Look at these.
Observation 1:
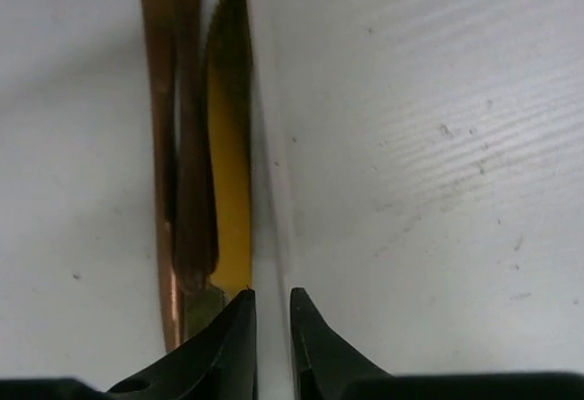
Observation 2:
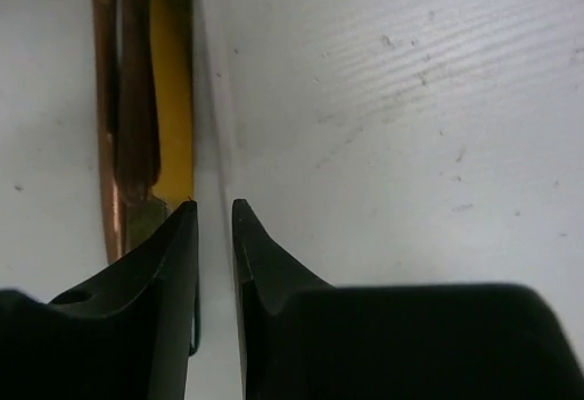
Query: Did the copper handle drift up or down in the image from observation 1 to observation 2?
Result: up
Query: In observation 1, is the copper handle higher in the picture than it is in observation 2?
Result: no
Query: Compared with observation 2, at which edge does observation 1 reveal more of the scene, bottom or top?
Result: top
